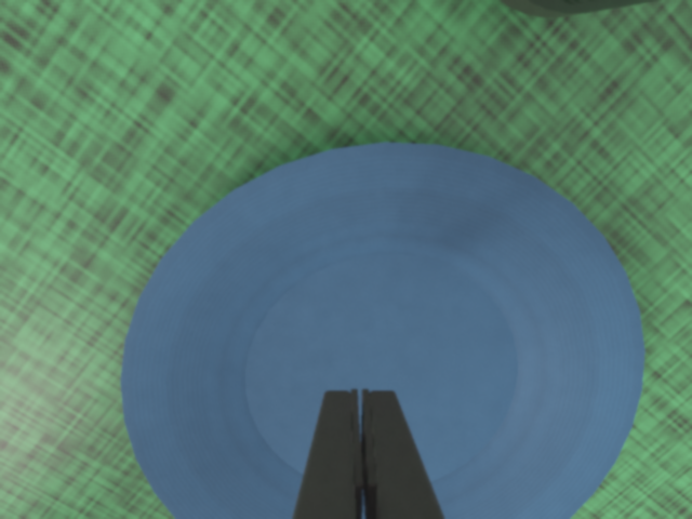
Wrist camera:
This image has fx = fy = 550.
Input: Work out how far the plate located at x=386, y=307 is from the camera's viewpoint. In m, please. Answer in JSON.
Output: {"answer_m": 0.168}
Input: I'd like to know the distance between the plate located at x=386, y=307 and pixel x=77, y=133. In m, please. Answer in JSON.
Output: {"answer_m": 0.100}
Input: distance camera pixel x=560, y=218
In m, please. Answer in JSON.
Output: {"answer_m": 0.149}
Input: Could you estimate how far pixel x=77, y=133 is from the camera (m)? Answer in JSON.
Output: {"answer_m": 0.150}
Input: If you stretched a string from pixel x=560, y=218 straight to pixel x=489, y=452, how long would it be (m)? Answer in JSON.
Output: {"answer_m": 0.086}
